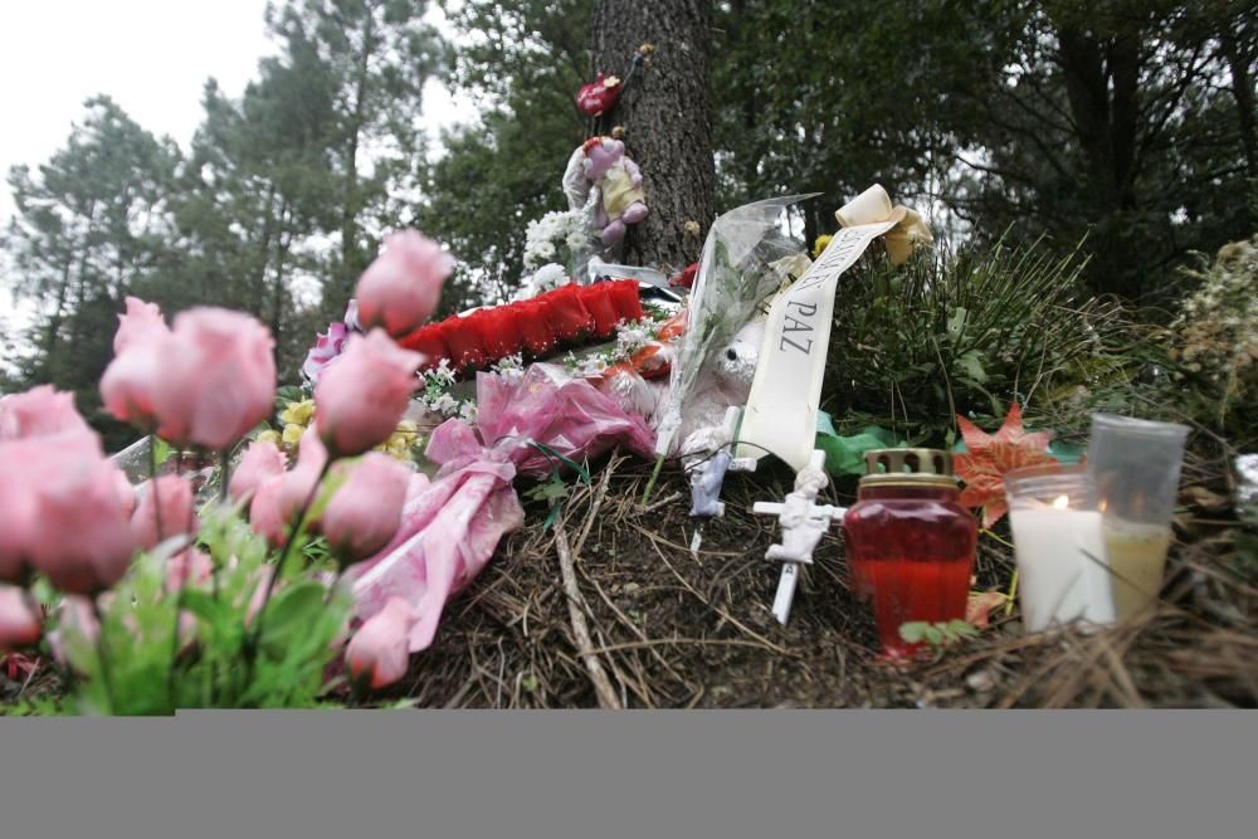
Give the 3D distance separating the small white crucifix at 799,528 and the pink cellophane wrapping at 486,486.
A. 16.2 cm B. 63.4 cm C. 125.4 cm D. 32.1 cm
D
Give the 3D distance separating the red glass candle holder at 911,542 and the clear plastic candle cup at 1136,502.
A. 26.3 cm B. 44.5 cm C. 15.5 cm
C
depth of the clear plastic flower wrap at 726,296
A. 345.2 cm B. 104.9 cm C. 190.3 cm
B
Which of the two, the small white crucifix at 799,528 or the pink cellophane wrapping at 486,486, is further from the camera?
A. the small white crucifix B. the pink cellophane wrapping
B
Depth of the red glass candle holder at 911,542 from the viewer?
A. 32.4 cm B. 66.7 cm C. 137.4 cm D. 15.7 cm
B
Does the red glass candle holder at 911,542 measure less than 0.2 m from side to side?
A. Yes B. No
A
